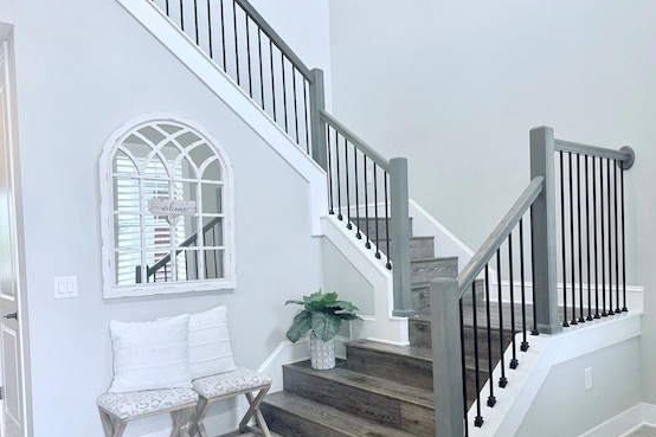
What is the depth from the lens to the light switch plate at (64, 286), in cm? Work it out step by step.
Opposite edges: (53, 287), (77, 287)
Real size across the view ≈ 14.0 cm
Size in the image = 77 - 53 = 24 px
Focal length ≈ 520 px
Distance from the camera = focal length · real size / size in the image = 520 · 14.0 / 24 = 303.3 cm
